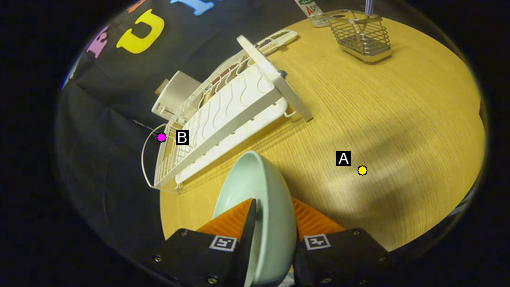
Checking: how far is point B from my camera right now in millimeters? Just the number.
935

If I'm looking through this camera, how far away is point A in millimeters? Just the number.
123

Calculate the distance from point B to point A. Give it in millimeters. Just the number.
1147

